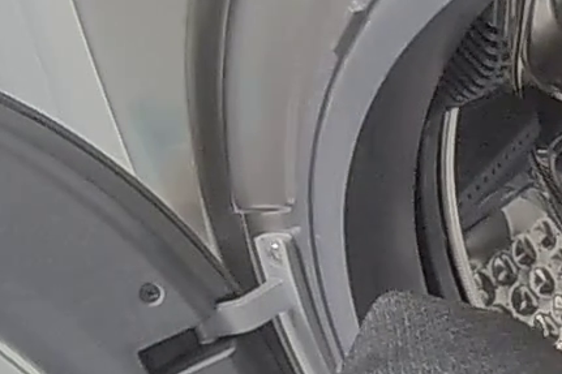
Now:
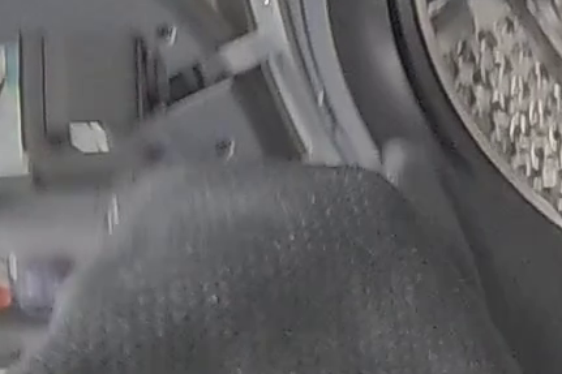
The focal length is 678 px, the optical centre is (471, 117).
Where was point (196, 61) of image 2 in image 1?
[190, 324]
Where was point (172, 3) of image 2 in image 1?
[160, 254]
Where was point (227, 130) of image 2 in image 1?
out of view
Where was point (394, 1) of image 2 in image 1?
[427, 243]
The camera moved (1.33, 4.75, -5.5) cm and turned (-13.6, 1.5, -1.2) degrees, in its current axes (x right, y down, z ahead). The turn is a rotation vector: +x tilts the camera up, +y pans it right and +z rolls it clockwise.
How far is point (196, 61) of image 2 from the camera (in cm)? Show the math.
In image 1: (190, 324)
Lens distortion: too large to triangulate
Depth by eye: about 32.8 cm
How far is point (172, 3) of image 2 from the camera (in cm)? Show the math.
In image 1: (160, 254)
Lens distortion: too large to triangulate
Depth by eye: about 32.0 cm
